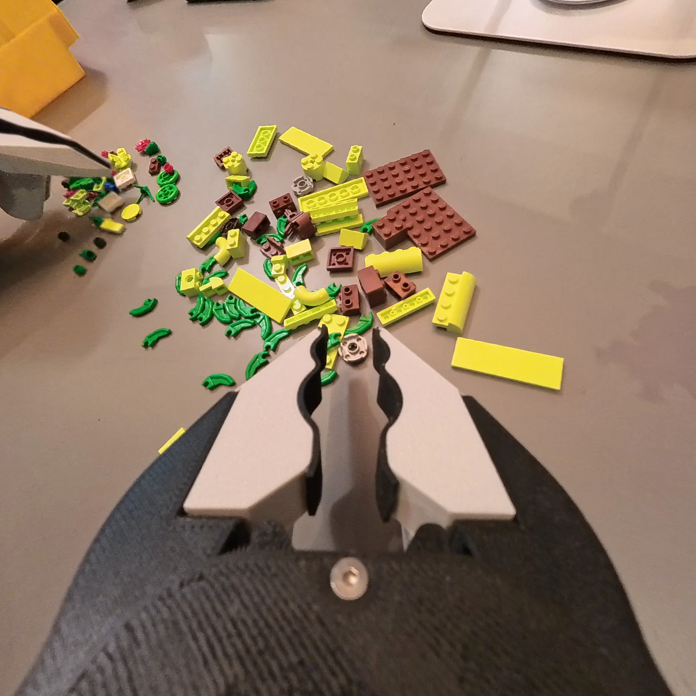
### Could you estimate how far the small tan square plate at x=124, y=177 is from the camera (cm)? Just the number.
27.6

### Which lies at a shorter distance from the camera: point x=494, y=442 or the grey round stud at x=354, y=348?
point x=494, y=442

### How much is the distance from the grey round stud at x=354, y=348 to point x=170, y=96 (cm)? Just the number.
35.0

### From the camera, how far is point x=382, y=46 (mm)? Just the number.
293

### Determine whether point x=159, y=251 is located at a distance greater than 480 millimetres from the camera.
Nope.

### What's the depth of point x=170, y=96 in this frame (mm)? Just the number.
331

